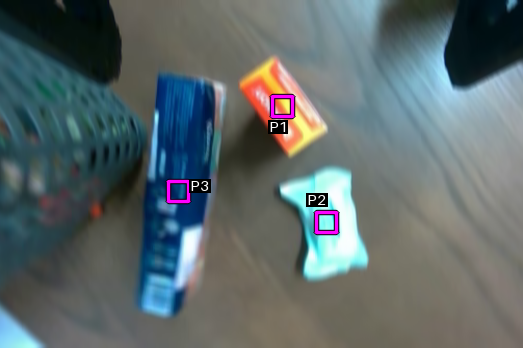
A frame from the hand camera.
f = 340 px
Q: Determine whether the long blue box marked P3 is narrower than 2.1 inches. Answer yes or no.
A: no
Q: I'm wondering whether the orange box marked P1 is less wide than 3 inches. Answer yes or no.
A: yes
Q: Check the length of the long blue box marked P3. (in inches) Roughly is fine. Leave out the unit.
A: 10
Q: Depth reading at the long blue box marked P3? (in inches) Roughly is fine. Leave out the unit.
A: 14
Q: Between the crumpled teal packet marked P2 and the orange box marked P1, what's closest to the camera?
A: orange box
